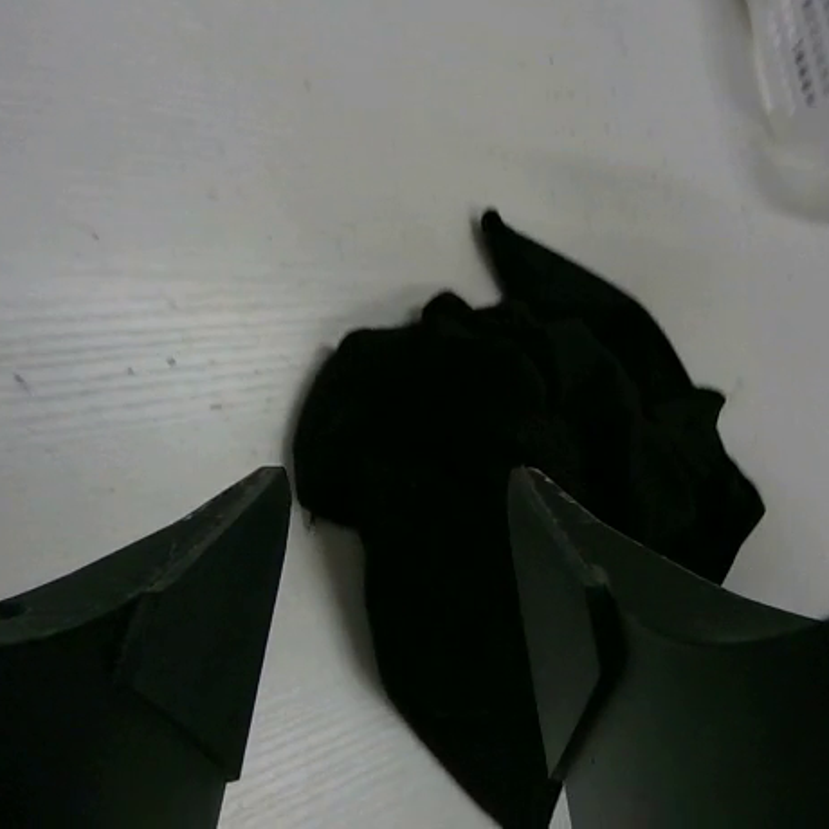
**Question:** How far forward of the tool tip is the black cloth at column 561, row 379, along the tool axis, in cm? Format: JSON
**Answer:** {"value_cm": 7.8}

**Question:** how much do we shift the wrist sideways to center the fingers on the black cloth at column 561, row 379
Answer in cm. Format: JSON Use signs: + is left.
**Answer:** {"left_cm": -5.4}

